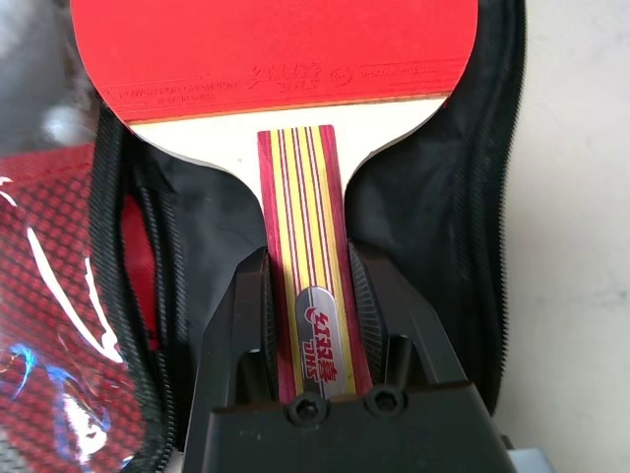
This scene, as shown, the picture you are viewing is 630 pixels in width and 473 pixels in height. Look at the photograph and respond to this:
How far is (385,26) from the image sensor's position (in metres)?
0.137

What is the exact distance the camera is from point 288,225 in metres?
0.127

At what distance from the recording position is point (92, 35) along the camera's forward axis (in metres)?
0.132

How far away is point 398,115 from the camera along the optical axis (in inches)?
5.35

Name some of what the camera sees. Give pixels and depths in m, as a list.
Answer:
- striped wooden handle (302,227): 0.127 m

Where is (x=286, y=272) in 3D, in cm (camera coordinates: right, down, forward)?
(-0.7, 1.2, 12.5)

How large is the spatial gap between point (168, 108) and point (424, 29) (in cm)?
9.5

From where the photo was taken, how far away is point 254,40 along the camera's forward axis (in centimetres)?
13.7

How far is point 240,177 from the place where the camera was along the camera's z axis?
135 mm

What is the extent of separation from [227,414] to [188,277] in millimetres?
87

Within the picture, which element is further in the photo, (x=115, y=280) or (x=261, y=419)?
(x=115, y=280)

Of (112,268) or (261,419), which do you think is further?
(112,268)

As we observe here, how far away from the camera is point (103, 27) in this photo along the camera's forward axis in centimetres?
13.2

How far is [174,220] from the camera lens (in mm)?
147

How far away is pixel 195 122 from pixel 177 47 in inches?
1.06

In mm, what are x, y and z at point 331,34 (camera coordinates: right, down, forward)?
(8, -71, 137)

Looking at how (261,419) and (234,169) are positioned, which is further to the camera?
(234,169)

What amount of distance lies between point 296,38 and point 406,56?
3.9 centimetres
